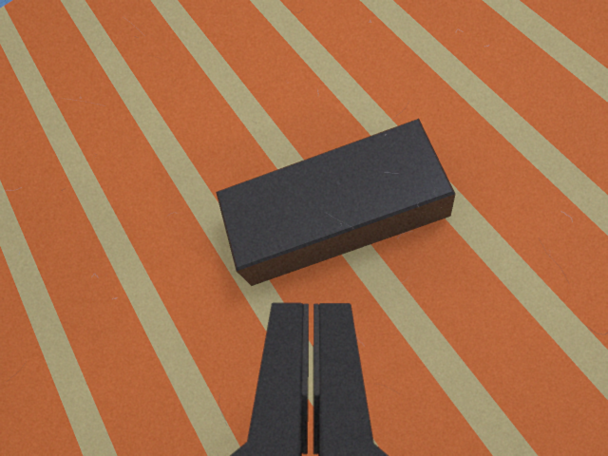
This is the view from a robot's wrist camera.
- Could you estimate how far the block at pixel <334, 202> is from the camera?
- 6.6 inches.
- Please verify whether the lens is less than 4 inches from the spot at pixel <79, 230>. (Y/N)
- N.
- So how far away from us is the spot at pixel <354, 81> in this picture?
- 8.3 inches.
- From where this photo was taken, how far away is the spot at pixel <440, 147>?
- 7.5 inches.
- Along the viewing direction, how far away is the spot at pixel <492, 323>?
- 6.5 inches.
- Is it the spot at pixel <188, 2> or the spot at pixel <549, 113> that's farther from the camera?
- The spot at pixel <188, 2>.
